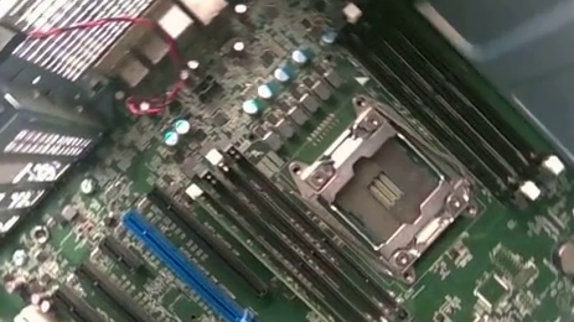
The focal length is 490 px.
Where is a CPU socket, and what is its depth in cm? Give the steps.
Location: (388, 185)
Endpoints: (335, 140), (440, 233)
Size in the image = √((440 − 335)² + (233 − 140)²) = 140 px
Physical size ≈ 8.5 cm
Depth = focal length × physical size / size in the image = 490 × 8.5 / 140 = 29.8 cm
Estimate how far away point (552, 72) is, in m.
0.243
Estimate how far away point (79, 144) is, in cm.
26.4
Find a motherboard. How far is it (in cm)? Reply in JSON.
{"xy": [336, 190], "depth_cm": 28.6}
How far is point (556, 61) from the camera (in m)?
0.234
